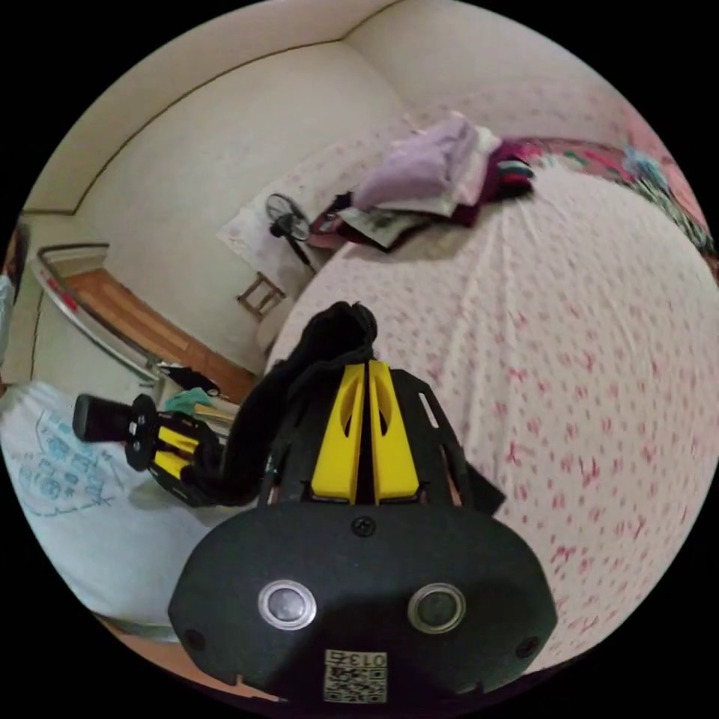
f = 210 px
1. At what distance from the camera does the spot at pixel (195, 255) appear in m? Leave out the unit.
1.25
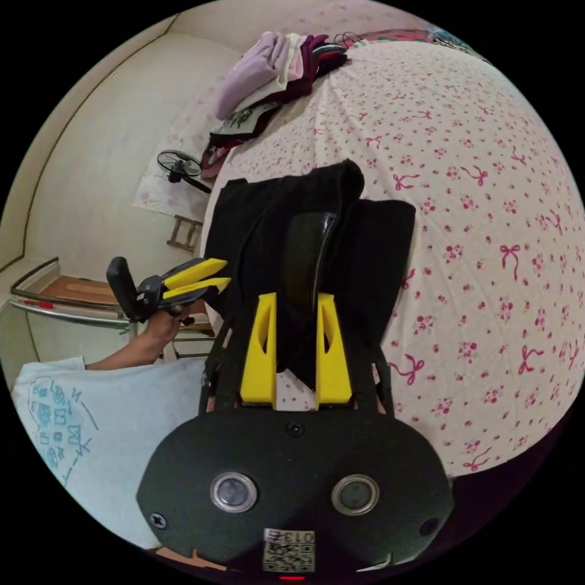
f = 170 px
2. At what distance from the camera does the spot at pixel (253, 360) appear in m? Leave out the unit.
0.07
